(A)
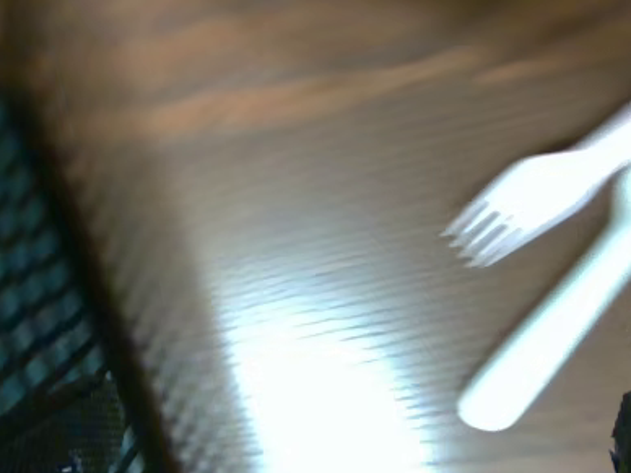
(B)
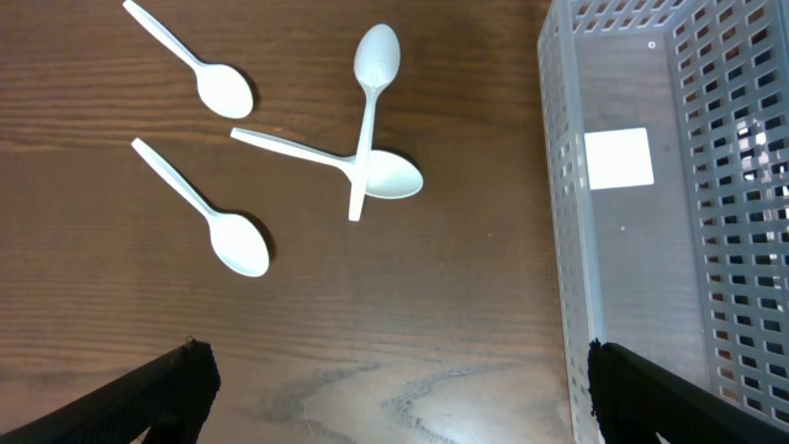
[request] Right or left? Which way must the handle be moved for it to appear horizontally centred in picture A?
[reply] left
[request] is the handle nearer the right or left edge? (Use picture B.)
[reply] left
